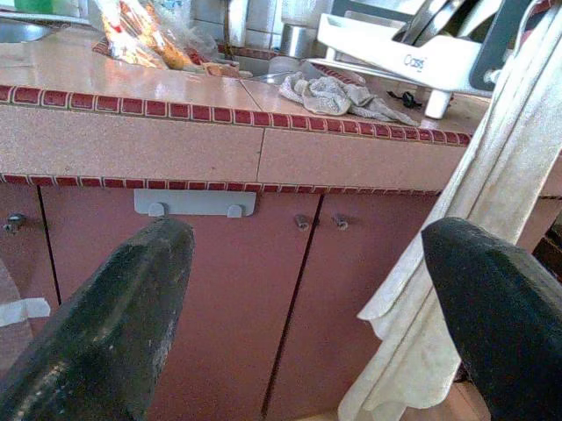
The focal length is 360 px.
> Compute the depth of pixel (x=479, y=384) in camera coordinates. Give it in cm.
7.6 centimetres
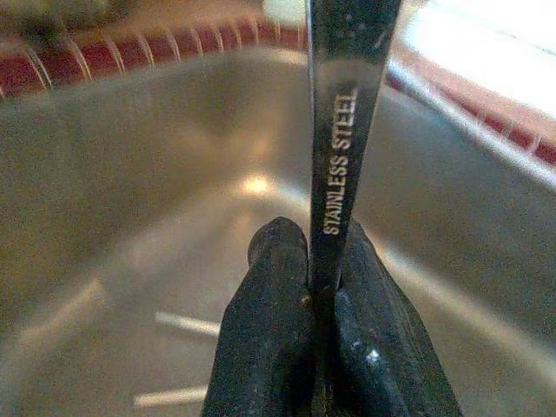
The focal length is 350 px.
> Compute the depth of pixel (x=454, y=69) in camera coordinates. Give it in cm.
29.7 centimetres
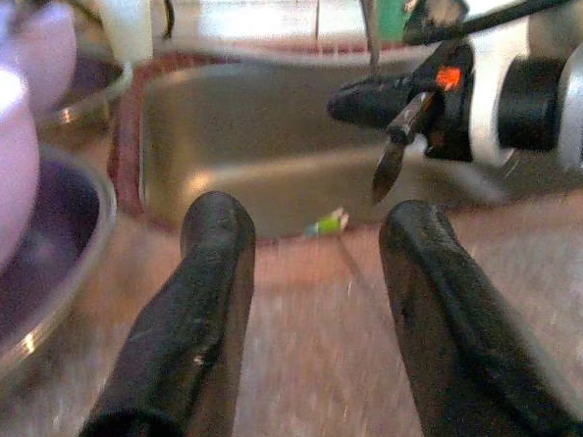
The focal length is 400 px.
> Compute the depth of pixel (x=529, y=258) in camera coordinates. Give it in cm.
16.2 centimetres
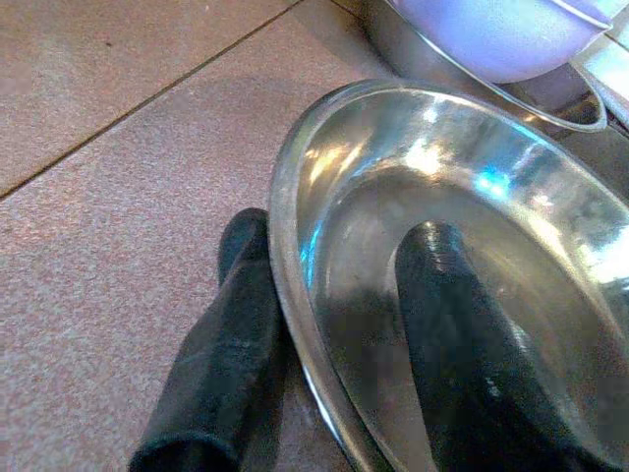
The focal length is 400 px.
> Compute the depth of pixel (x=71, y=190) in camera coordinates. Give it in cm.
10.5 centimetres
